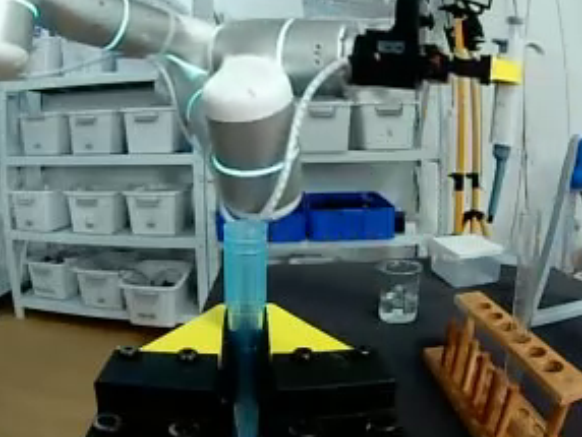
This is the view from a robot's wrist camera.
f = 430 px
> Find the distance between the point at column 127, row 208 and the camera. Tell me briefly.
Looks like 2.22 m.
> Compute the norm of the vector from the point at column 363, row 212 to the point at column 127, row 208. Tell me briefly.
Just about 1.24 m.
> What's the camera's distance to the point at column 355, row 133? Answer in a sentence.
The camera is 2.02 m from the point at column 355, row 133.
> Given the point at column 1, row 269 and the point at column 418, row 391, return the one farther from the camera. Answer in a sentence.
The point at column 1, row 269 is deeper.
